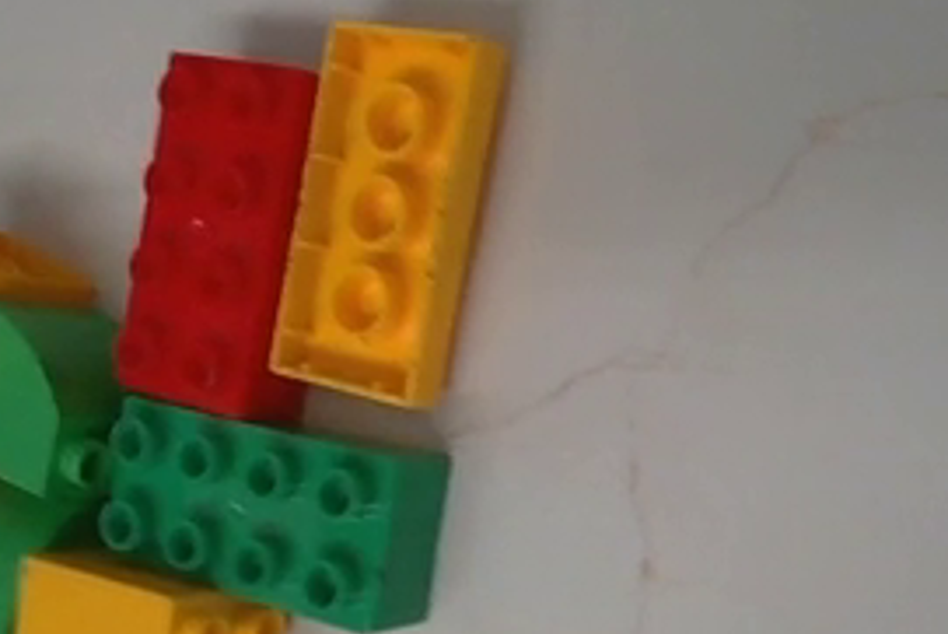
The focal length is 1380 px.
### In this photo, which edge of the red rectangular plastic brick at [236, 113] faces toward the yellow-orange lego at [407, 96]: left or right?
Right.

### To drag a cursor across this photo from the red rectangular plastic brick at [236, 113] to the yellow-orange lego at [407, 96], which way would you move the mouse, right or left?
Right.

